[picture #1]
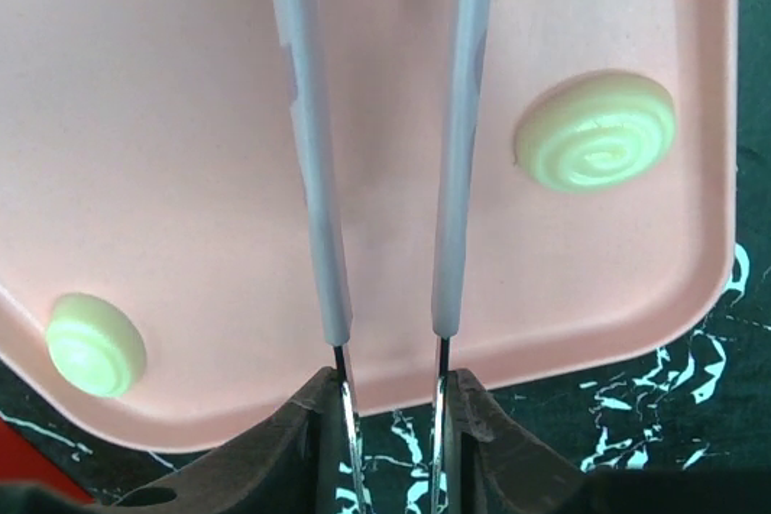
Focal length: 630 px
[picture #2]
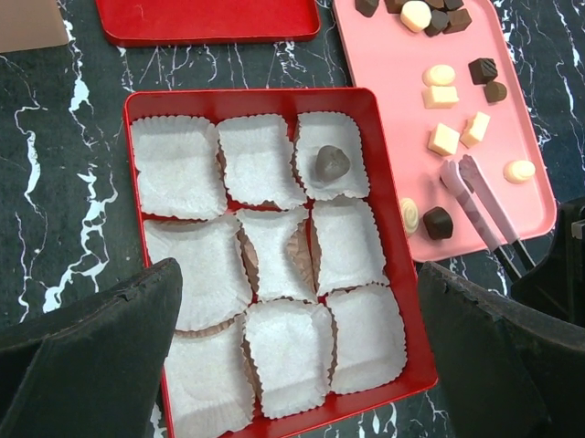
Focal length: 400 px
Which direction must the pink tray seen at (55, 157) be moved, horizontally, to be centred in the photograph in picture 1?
right
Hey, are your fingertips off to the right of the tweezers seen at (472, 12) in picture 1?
no
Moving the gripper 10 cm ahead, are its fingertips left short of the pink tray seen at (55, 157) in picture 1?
no
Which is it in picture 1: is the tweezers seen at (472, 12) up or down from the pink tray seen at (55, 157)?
up
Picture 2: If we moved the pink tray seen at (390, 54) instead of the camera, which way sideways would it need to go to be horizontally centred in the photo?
left
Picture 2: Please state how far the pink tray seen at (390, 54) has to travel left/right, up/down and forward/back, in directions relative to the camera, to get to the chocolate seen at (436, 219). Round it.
right: 3 cm; down: 18 cm; back: 5 cm
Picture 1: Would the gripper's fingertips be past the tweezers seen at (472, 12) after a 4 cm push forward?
no
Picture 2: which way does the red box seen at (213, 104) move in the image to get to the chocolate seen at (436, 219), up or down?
down
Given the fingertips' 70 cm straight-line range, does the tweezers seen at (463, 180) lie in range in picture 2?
yes
